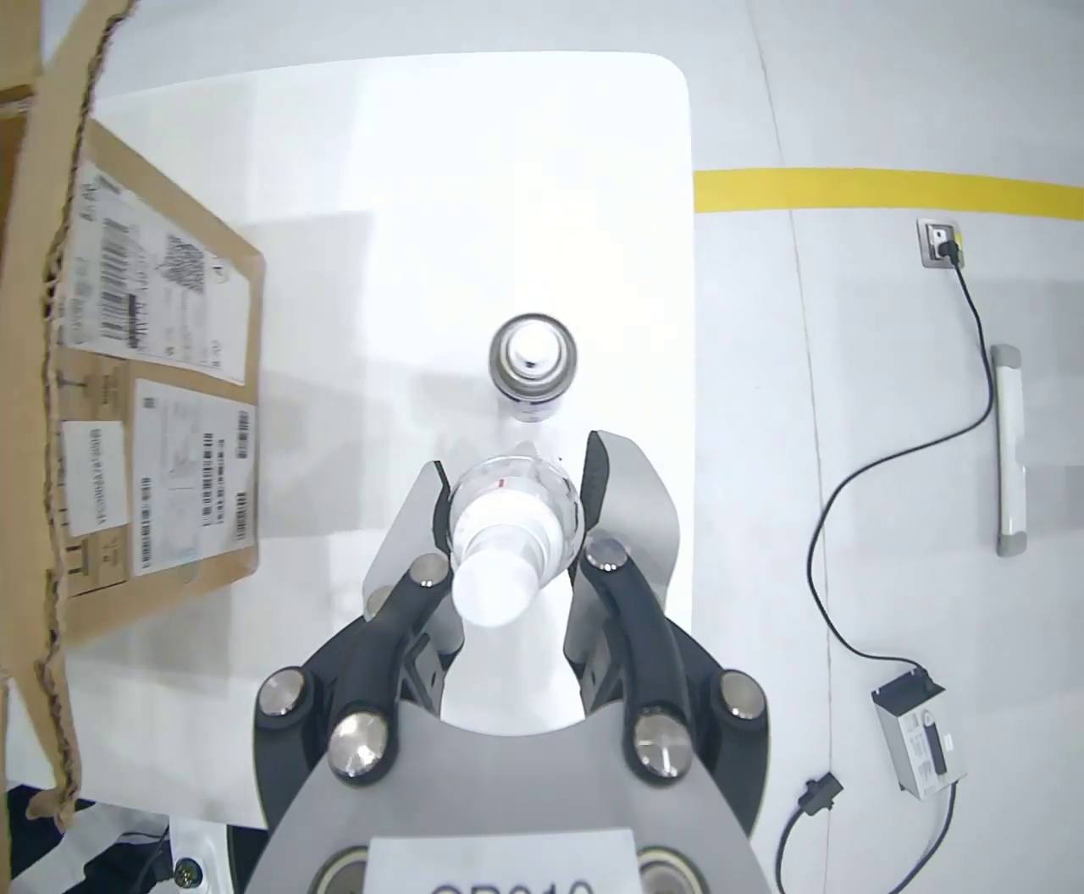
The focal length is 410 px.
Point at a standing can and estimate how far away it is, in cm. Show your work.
Position in the image: (532, 361)
Edges: (489, 367), (576, 367)
Apparent size = 576 - 489 = 87 px
Actual size ~ 4.1 cm
Distance = focal length * actual size / apparent size = 410 * 4.1 / 87 = 19.3 cm
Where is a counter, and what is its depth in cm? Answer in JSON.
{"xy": [379, 279], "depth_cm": 29.0}
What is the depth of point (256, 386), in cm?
28.8
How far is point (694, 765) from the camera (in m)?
0.057
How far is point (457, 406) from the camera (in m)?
0.287
